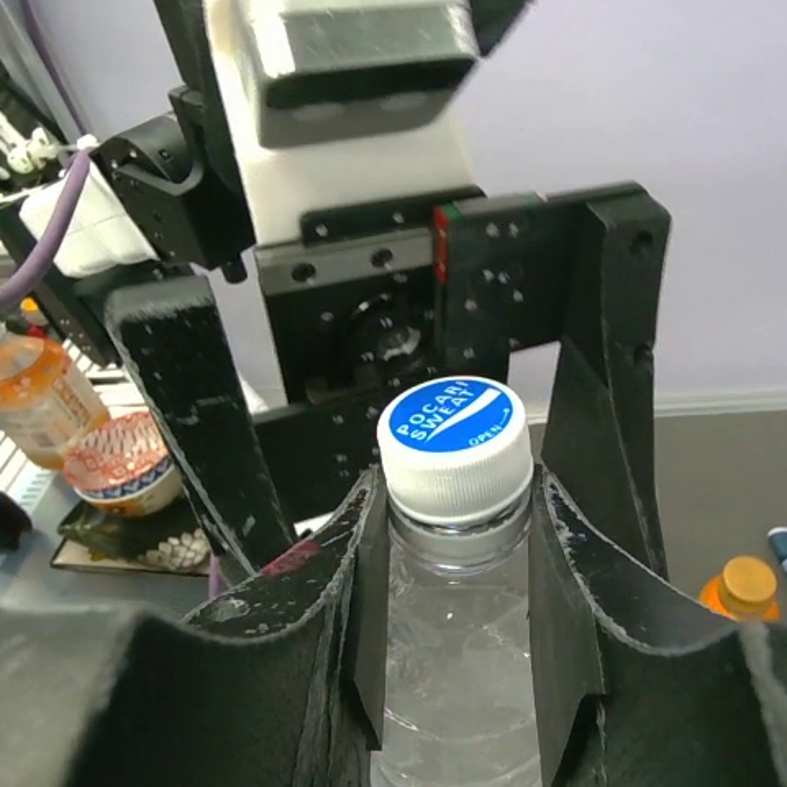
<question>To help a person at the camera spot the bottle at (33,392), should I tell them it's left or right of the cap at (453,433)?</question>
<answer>Left</answer>
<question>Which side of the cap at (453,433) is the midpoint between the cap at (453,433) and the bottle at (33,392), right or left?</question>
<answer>Left</answer>
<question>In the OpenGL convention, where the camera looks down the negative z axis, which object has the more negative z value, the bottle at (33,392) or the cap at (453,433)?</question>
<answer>The bottle</answer>
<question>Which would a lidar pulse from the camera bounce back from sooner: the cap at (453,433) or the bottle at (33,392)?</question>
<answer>The cap</answer>
